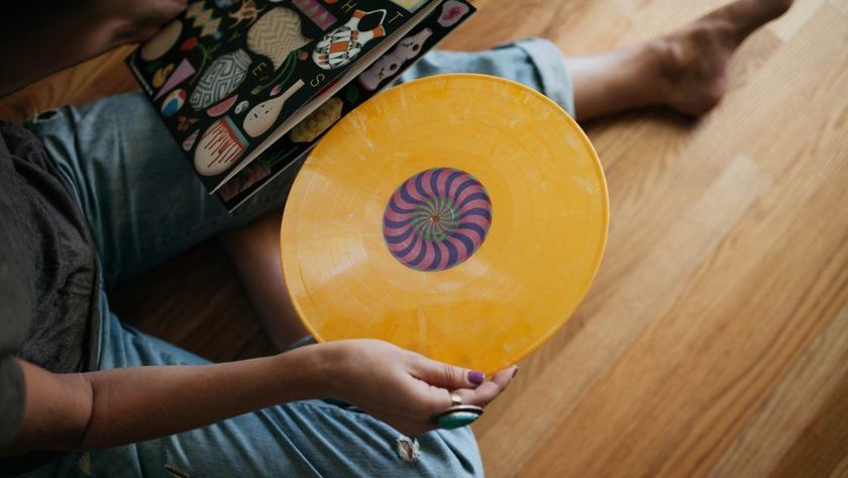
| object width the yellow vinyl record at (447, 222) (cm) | 30.2 |
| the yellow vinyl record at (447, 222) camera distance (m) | 0.782 |
